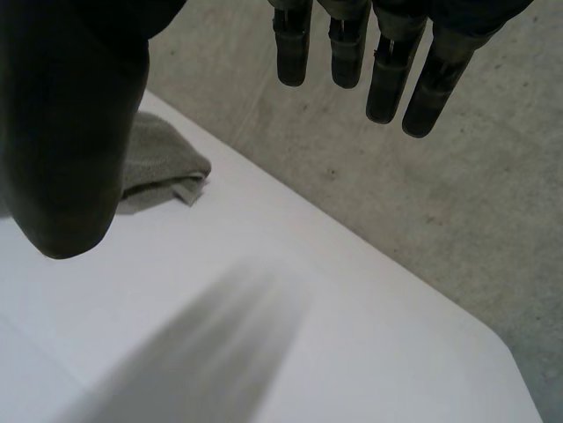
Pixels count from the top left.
Determine whether the point at pixel x=423, y=193 is positioned at a distance of less than 100 cm from the camera.
yep
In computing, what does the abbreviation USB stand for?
Universal Serial Bus
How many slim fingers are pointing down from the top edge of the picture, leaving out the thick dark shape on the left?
Four slim fingers
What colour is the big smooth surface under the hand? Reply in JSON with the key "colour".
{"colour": "white"}
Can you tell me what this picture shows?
A robot hand with dark fingers hovers over a smooth white surface with a folded grey cloth on it, next to a grey concrete-like area.
